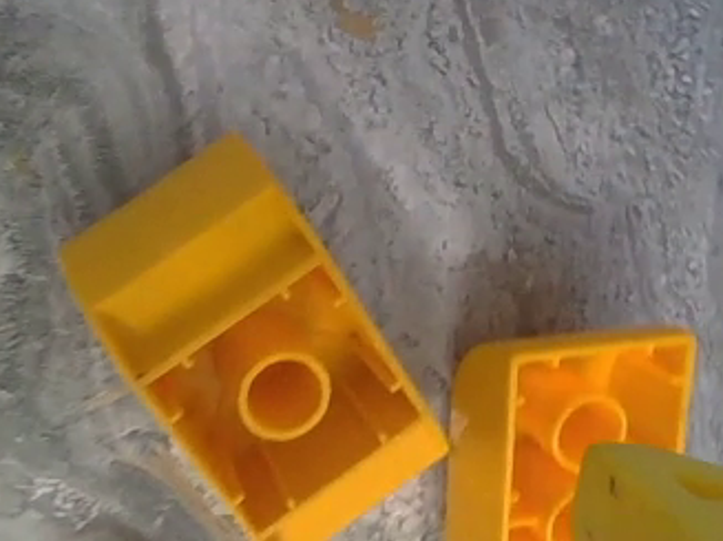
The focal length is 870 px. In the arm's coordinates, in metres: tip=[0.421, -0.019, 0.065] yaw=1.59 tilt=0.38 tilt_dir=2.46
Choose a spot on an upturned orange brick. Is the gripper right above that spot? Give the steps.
Upturned orange brick: pixel (255, 349)
Where the gripper would land: (195, 379)
Gap right in the image ≈ 0.008 m
Gap up in the image ≈ 0.005 m
Image right, in the arm's axes = (cos(yaw), sin(yaw)) = (cos(1.59), sin(1.59)) = (-0.019, 1.000)
Image up, in the arm's axes = (-sin(yaw), cos(yaw)) = (-1.000, -0.019)
Move = gap right · image right + gap up · image up = 0.008 · (-0.019, 1.000) + 0.005 · (-1.000, -0.019) = (-0.005, 0.008) m
New position = tip + move = (0.421, -0.019) + (-0.005, 0.008) = (0.416, -0.011) m
Distance to move = √((-0.005)² + 0.008²) = 0.009 m
Lined up (within 0.02 m)? 0.009 < 0.02, so yes
